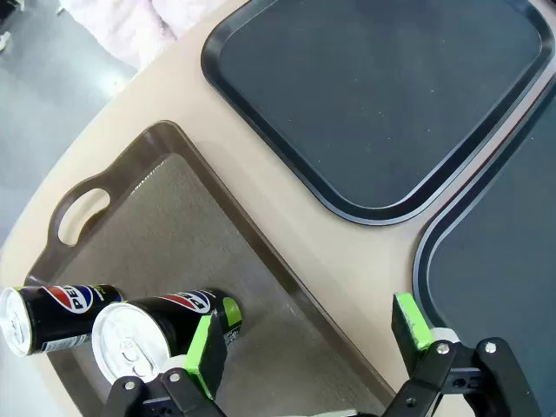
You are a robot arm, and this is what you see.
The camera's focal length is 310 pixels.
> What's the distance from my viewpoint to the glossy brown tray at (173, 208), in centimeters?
26.8 centimeters.
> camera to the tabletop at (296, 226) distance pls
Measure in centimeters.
The depth is 24.9 centimeters.
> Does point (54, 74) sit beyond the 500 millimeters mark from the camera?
Yes
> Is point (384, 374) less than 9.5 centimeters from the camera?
No
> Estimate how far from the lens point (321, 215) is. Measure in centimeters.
It's 24.7 centimeters away.
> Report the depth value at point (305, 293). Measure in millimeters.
Looks like 234 millimeters.
